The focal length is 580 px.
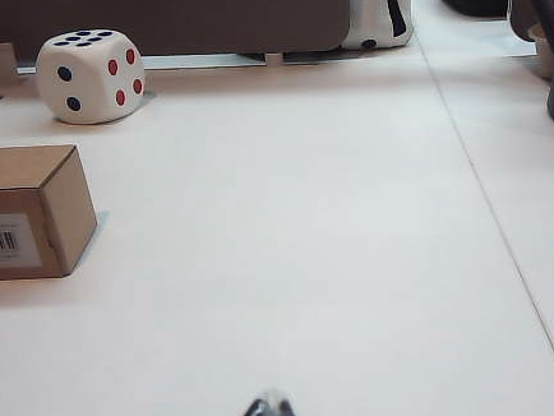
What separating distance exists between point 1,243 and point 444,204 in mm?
306

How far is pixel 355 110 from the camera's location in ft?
2.00

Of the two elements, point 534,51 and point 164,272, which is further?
point 534,51

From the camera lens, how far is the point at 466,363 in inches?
11.85

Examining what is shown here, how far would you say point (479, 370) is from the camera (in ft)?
0.97

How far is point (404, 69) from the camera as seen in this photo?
0.71 metres

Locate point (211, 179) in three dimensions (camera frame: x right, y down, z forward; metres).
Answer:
(-0.056, -0.025, 0.501)

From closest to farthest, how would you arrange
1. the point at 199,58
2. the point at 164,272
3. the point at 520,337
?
the point at 520,337
the point at 164,272
the point at 199,58

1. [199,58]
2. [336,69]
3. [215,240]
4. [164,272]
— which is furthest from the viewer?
[199,58]

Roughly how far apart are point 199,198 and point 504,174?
250 mm

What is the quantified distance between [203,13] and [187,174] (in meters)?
0.30

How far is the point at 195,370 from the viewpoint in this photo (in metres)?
0.32

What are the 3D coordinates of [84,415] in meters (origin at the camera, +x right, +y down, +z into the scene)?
(-0.093, 0.100, 0.299)

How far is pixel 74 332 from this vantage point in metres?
0.35

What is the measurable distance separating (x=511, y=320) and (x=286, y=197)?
0.20 metres

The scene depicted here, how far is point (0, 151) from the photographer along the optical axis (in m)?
0.42

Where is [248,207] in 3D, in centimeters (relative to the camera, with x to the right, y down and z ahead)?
(-2.2, -0.1, 45.6)

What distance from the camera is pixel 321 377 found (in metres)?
0.30

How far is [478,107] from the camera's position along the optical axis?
0.59m

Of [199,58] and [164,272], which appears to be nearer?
[164,272]

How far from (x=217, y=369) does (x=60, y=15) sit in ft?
1.91

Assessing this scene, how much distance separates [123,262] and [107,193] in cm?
10.7

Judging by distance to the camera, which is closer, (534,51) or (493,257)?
(493,257)
